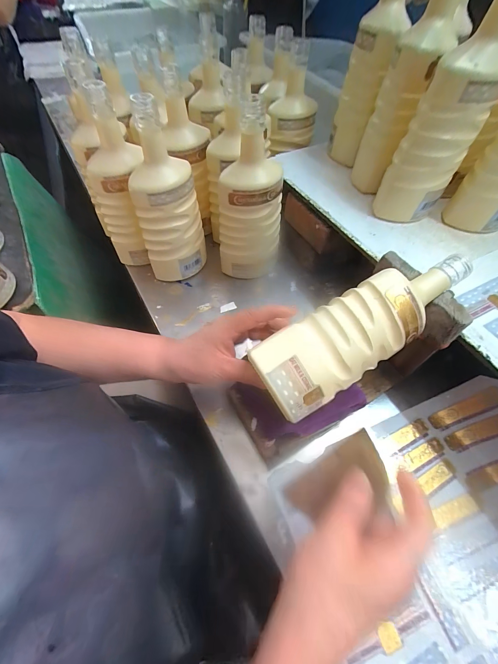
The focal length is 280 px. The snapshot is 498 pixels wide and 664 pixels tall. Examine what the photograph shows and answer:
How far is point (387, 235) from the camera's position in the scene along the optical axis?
0.403 m

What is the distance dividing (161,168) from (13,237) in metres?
0.380

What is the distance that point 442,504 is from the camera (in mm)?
334

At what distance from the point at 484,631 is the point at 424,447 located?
0.170m

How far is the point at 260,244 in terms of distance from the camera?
46.4 cm

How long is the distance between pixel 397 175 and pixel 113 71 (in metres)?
0.457

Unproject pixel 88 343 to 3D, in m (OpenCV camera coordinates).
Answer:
(-0.185, 0.014, 0.328)

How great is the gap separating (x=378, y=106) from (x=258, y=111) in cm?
20.0

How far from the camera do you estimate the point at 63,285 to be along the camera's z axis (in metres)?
0.583

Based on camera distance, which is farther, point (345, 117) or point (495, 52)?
point (345, 117)

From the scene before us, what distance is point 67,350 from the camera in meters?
0.316

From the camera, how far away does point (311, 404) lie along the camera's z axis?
0.278 metres

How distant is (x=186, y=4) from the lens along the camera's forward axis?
1.981 ft

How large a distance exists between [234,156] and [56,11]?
3.434 feet

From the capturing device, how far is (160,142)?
0.360m

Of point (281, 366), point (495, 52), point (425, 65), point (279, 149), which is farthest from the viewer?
point (279, 149)

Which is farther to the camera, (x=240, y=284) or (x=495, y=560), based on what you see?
(x=240, y=284)

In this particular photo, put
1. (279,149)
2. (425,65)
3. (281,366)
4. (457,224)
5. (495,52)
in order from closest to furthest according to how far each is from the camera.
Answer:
(281,366)
(495,52)
(425,65)
(457,224)
(279,149)

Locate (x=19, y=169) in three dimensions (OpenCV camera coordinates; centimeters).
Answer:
(-55.9, -39.5, 69.2)

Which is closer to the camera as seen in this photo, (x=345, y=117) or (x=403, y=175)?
(x=403, y=175)

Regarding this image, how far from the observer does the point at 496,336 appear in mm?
314

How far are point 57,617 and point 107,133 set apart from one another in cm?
46.0

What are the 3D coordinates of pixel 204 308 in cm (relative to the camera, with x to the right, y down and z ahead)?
(-7.6, -3.9, 48.0)
